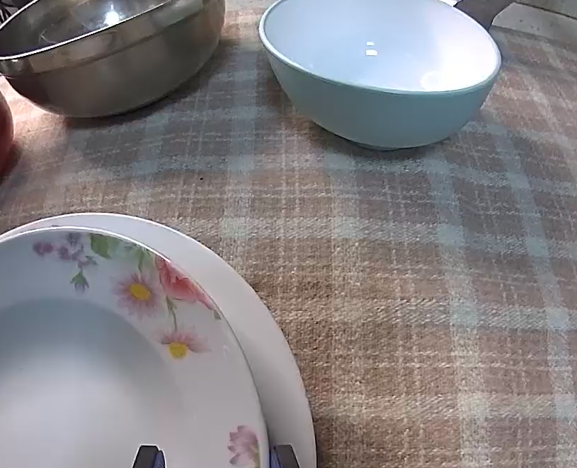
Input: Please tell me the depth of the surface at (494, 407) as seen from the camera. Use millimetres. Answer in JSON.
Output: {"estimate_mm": 153}
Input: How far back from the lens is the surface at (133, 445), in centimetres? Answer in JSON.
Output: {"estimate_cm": 13.4}
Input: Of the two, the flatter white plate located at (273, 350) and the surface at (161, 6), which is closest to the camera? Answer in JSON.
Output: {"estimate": "flatter white plate located at (273, 350)"}
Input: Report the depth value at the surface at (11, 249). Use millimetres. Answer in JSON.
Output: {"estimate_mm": 153}
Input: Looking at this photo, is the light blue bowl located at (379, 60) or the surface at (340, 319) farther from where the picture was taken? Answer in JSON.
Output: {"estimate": "light blue bowl located at (379, 60)"}
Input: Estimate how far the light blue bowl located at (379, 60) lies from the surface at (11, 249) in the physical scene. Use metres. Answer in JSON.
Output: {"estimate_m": 0.202}
